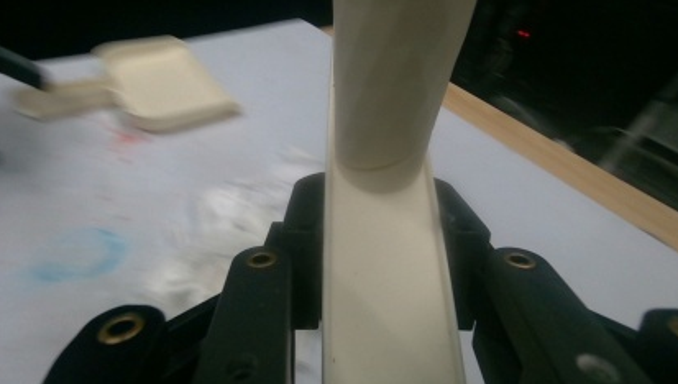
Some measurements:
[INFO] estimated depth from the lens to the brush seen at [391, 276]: 76 mm
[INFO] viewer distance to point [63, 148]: 312 mm
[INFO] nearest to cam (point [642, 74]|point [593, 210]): point [593, 210]
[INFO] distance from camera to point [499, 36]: 1616 mm
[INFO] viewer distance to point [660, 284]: 275 mm
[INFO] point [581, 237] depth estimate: 302 mm
